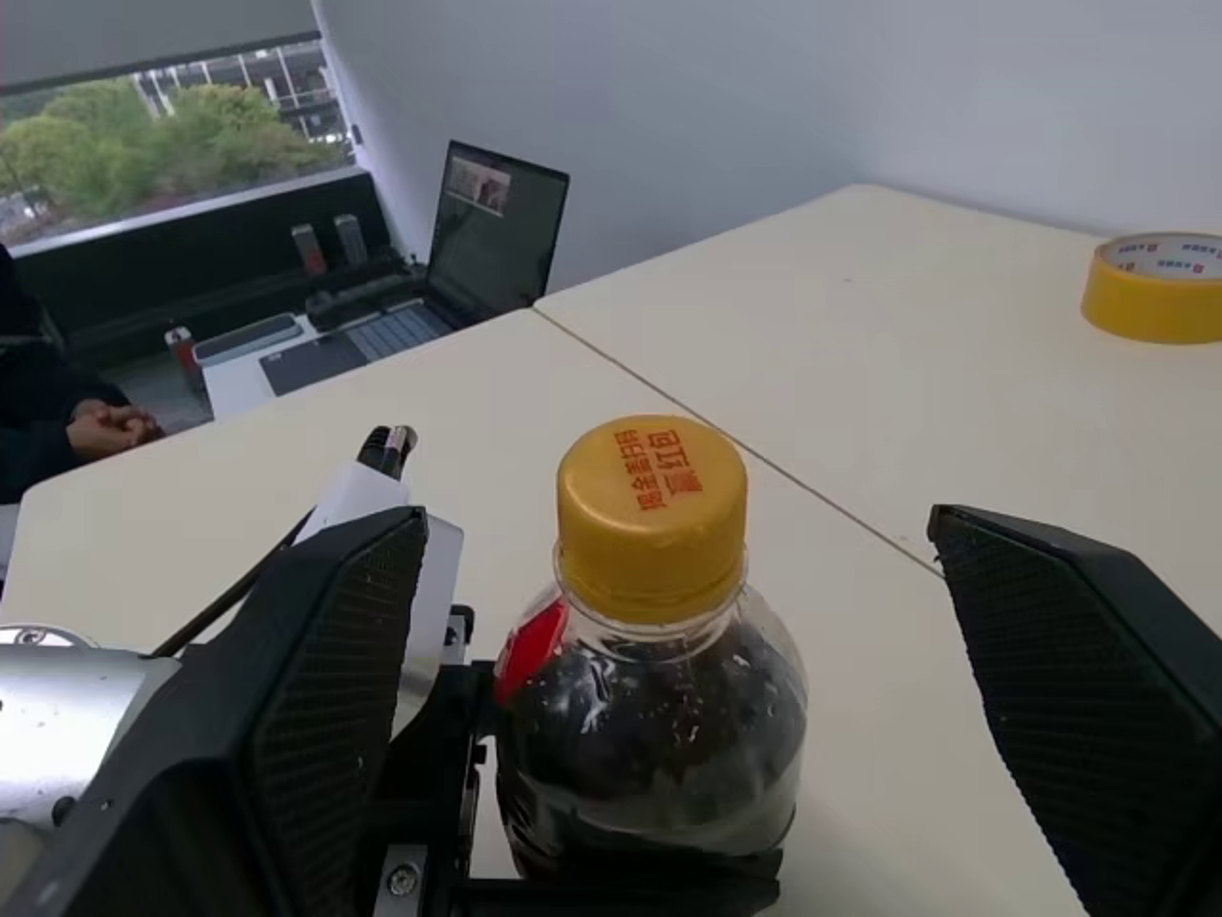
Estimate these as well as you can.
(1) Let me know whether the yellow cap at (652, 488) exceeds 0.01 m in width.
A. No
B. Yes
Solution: B.
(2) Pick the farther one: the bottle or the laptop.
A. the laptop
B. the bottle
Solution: A.
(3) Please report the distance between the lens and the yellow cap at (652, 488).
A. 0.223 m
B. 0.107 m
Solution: B.
